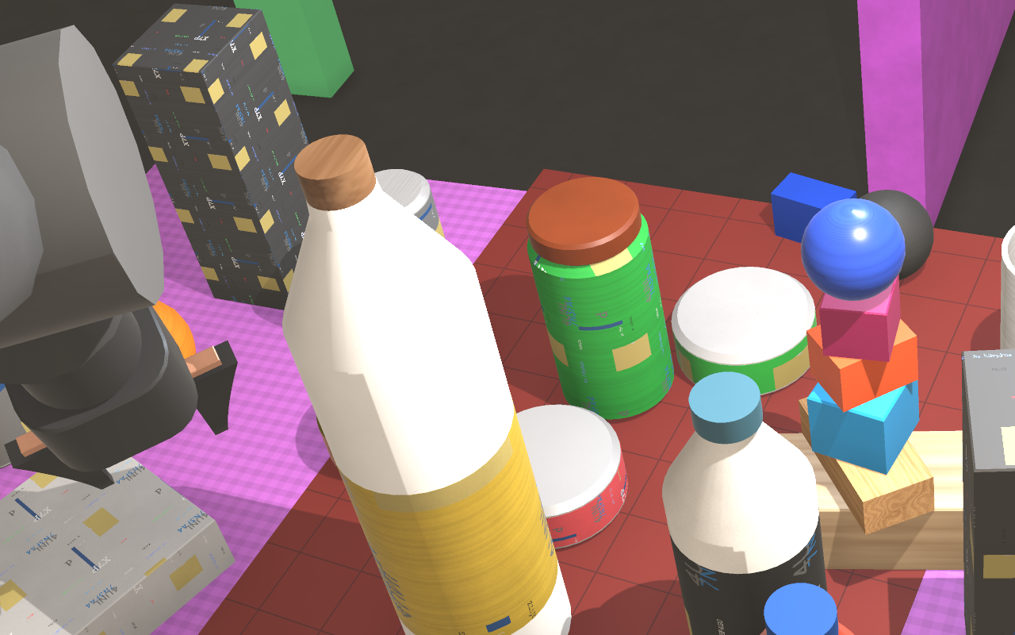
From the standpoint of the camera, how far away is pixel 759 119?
247.7 cm

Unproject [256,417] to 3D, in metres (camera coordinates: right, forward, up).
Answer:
(-0.160, 0.977, -0.064)

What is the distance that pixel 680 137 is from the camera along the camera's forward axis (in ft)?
8.148

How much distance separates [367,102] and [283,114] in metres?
1.775

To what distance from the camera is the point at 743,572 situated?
26.30 inches

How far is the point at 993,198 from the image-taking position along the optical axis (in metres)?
2.218

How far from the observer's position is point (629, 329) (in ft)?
2.821

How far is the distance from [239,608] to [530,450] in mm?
187

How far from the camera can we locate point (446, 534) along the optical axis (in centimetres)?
70.3

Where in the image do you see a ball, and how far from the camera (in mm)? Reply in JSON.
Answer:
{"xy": [852, 249], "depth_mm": 664}

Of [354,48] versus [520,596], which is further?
[354,48]

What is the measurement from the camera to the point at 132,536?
0.866m

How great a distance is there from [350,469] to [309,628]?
0.608ft

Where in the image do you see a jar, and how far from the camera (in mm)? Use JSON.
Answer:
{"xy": [600, 296], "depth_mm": 839}

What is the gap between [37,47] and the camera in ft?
1.647

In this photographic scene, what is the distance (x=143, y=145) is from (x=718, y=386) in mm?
2307

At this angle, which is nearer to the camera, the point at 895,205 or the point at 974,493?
the point at 974,493

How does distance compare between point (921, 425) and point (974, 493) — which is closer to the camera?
point (974, 493)

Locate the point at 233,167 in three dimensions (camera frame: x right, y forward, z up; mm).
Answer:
(-173, 968, 95)
